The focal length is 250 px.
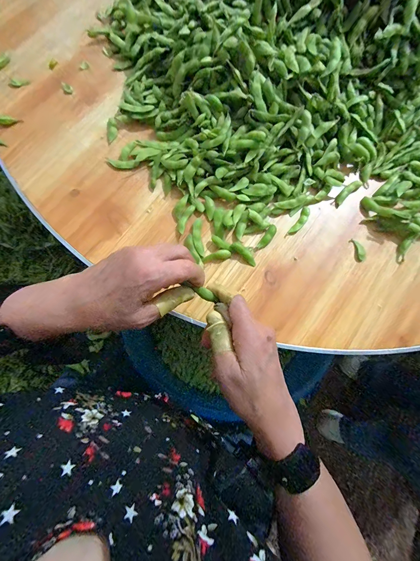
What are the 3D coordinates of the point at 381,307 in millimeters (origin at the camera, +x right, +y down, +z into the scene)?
(226, 36, 327)

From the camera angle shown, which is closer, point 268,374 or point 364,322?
point 268,374

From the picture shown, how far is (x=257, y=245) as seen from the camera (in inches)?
13.32

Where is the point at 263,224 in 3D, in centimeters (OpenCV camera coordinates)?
(7.3, -7.7, 33.8)

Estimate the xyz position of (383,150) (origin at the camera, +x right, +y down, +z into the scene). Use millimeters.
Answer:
(264, -199, 378)

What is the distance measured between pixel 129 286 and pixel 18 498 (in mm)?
160

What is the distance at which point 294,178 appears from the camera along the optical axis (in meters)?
0.362

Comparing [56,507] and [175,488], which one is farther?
[175,488]

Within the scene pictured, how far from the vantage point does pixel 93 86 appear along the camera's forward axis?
40.9cm

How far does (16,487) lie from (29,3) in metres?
0.735

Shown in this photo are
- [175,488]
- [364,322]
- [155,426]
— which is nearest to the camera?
[175,488]

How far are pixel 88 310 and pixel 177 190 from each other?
0.214 m

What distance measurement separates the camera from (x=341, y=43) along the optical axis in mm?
332

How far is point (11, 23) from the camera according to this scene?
0.432 m

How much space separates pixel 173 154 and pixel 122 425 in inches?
13.36

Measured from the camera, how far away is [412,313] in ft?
1.079

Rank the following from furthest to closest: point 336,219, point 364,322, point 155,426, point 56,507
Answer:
point 336,219 → point 364,322 → point 155,426 → point 56,507

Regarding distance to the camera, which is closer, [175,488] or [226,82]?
[175,488]

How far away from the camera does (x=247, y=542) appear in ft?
0.612

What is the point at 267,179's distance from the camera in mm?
347

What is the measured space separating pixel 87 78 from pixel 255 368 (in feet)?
1.686

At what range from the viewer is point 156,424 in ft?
0.837

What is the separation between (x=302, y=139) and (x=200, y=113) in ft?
0.481
